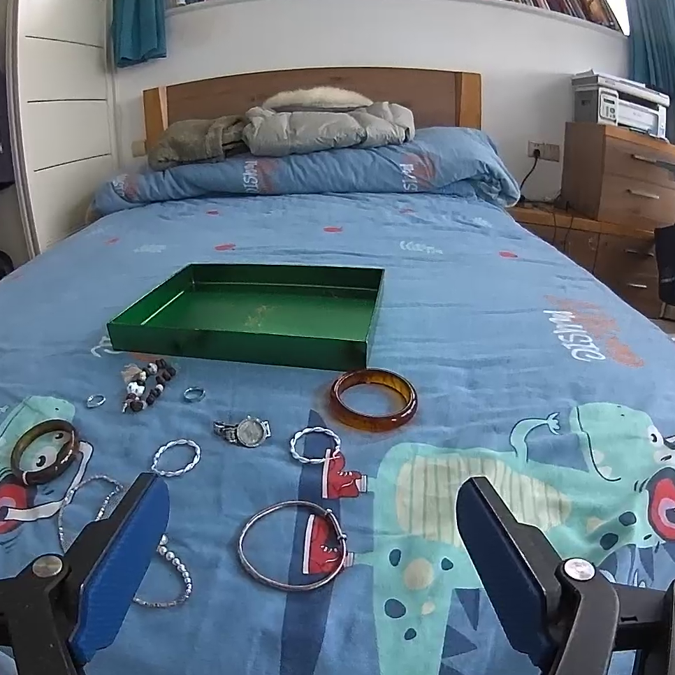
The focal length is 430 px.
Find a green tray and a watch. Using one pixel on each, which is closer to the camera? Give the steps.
Green tray: at (235, 312), depth: about 54.2 cm
Watch: at (251, 432), depth: about 34.0 cm
Compare the depths: 34.0 < 54.2
Closer: watch
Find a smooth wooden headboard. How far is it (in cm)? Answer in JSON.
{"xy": [441, 98], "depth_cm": 157.2}
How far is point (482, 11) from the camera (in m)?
1.360
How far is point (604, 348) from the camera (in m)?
0.438
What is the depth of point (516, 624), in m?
0.065
